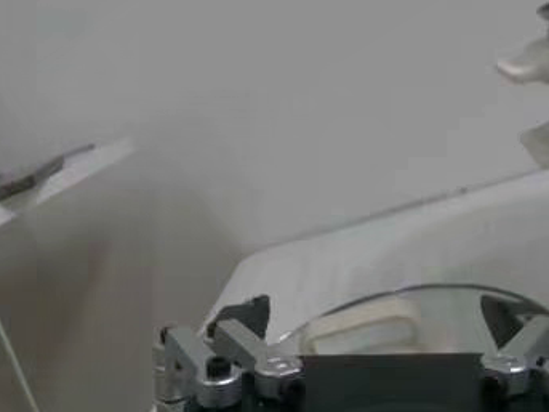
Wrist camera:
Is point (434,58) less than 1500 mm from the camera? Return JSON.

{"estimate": true}

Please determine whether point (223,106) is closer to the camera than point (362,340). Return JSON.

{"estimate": false}

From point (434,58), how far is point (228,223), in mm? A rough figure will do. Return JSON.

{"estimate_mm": 362}

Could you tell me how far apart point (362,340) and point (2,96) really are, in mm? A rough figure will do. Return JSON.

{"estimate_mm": 646}

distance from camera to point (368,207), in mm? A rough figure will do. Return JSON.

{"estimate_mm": 718}

